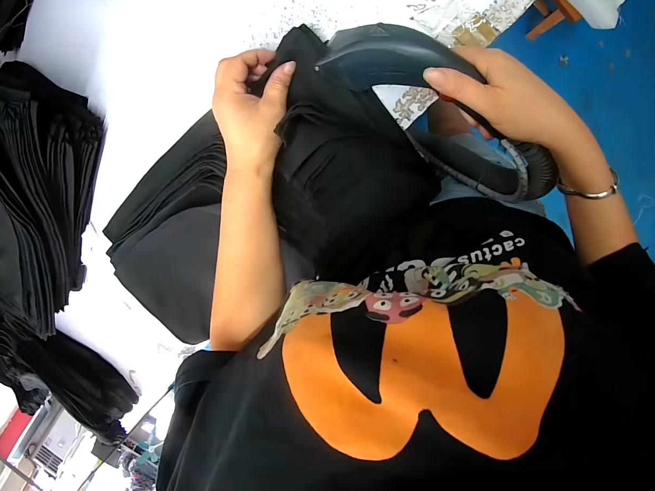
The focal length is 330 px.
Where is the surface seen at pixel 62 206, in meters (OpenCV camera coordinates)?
(-0.441, -0.075, 0.419)

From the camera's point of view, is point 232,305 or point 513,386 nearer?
point 513,386

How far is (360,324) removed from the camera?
173 millimetres

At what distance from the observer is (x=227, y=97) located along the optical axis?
0.904 ft

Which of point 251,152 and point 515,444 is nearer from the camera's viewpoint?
point 515,444

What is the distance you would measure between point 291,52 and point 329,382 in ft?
0.96

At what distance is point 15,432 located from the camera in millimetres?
1938

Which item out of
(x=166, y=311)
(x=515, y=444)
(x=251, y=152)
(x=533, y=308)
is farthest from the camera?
(x=166, y=311)

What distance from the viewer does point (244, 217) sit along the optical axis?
310mm

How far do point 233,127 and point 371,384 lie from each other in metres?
0.25

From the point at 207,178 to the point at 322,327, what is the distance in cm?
26.6

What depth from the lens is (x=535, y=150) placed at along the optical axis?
0.25 m

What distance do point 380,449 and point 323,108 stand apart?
28.3 cm

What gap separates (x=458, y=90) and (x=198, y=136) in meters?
0.29

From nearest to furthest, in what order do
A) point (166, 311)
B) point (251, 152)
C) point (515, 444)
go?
point (515, 444) → point (251, 152) → point (166, 311)

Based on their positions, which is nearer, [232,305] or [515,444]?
[515,444]

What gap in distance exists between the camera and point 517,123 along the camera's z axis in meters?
0.21

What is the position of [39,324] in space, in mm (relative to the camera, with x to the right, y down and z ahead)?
(-602, 155, 479)

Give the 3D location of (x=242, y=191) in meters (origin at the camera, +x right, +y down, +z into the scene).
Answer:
(-0.081, -0.053, 0.306)

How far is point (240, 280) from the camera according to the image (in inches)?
12.47

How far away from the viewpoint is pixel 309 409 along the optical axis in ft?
0.51

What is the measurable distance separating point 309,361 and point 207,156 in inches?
11.18

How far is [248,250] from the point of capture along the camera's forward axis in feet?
1.03
